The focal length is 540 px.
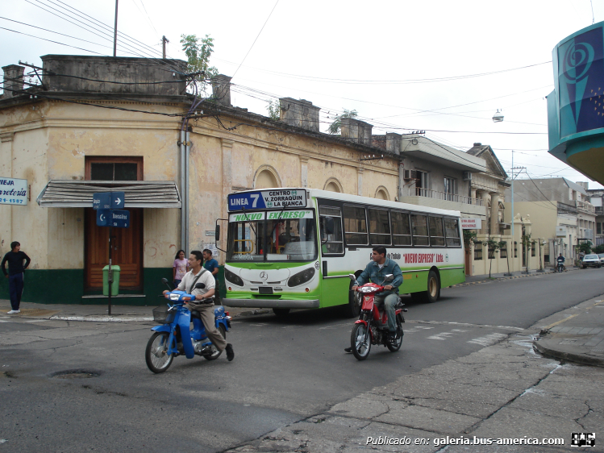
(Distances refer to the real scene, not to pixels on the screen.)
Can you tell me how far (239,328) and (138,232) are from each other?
6664 mm

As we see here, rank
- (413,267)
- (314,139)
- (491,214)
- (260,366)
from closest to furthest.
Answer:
1. (260,366)
2. (413,267)
3. (314,139)
4. (491,214)

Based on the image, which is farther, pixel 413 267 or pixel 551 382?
pixel 413 267

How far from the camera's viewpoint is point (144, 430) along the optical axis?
4927 millimetres

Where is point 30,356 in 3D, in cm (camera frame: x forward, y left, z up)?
(830, 418, -200)

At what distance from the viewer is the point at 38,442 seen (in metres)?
4.56

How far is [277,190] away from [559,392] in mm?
7591

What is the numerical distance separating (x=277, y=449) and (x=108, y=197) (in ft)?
34.1

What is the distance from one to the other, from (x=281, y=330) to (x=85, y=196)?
770cm

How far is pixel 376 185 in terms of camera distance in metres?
27.8

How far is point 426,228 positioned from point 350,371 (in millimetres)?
10974

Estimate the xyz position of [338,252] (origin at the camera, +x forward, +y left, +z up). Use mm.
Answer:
(13054, -878, -633)

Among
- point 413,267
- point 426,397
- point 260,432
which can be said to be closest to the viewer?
point 260,432

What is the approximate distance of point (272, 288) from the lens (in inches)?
485

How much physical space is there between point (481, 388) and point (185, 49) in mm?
33284

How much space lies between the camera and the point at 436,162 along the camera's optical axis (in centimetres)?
3434

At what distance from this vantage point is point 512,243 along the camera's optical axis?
44987 mm

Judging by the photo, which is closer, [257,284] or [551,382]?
[551,382]

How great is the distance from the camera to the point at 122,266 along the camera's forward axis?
1675cm

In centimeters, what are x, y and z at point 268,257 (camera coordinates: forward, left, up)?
(1244, 76, -72)

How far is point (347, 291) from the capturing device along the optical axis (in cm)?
1339

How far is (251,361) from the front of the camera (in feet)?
26.8

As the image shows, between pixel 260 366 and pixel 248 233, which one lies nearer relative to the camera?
pixel 260 366
